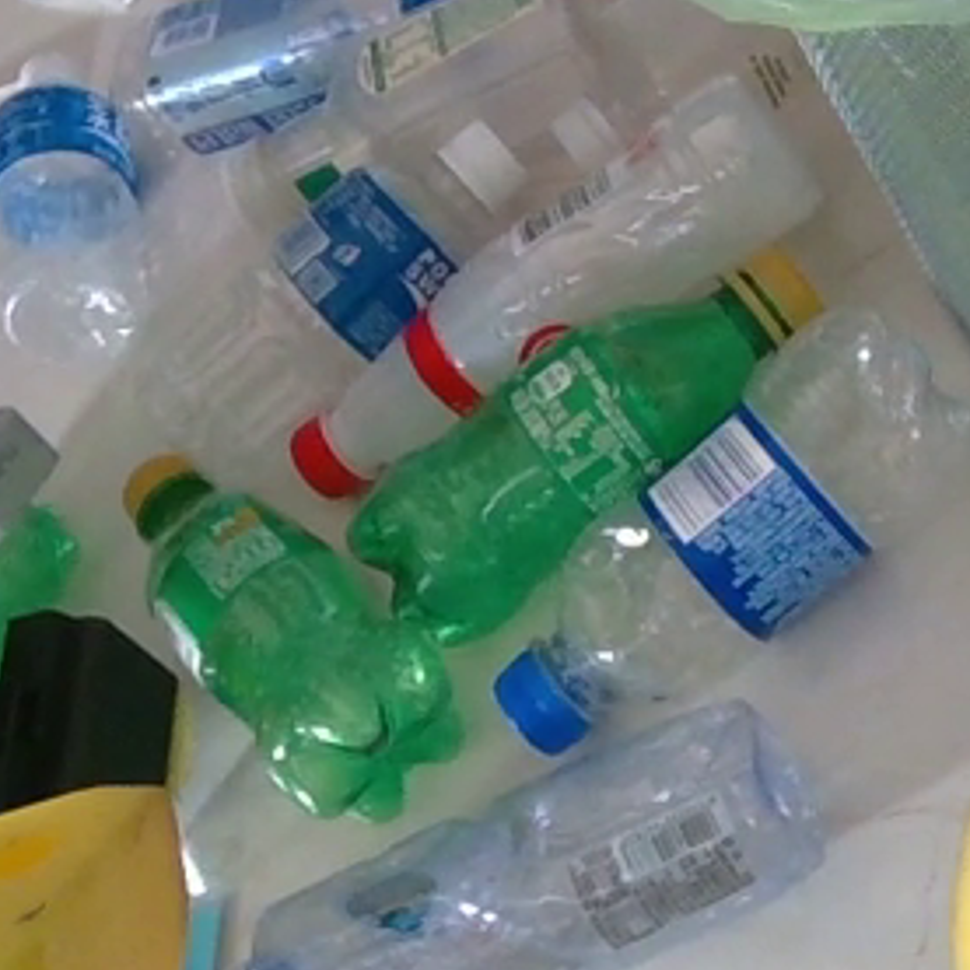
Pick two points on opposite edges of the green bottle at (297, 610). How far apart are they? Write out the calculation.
Physical size: about 5.7 cm
Edges: (212, 696), (343, 565)
Size in pixels = sqrt((343 - 212)^2 + (696 - 565)^2) = 185 px
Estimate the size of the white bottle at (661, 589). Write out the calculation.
Physical size: about 15.4 cm
Edges: (509, 712), (930, 375)
Size in pixels = sqrt((930 - 509)^2 + (712 - 375)^2) = 539 px
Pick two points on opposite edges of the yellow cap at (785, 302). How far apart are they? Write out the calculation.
Physical size: about 2.6 cm
Edges: (750, 261), (805, 325)
Size in pixels = sqrt((805 - 750)^2 + (325 - 261)^2) = 84 px
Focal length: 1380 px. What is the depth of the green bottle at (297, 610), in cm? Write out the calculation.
Distance from the camera = focal length * physical size / size in pixels = 1380 * 5.7 / 185 = 42.5 cm
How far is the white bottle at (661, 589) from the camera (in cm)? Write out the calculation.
Distance from the camera = focal length * physical size / size in pixels = 1380 * 15.4 / 539 = 39.4 cm
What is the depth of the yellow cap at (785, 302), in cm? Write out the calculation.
Distance from the camera = focal length * physical size / size in pixels = 1380 * 2.6 / 84 = 42.7 cm
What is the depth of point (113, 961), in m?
0.081
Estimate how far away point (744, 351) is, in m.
0.418
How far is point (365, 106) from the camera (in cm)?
51.9
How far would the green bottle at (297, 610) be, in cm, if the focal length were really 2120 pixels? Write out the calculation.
Distance from the camera = focal length * physical size / size in pixels = 2120 * 5.7 / 185 = 65.3 cm
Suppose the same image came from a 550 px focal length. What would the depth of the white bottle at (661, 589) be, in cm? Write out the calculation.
Distance from the camera = focal length * physical size / size in pixels = 550 * 15.4 / 539 = 15.7 cm
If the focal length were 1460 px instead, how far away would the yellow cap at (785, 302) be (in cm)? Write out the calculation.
Distance from the camera = focal length * physical size / size in pixels = 1460 * 2.6 / 84 = 45.2 cm
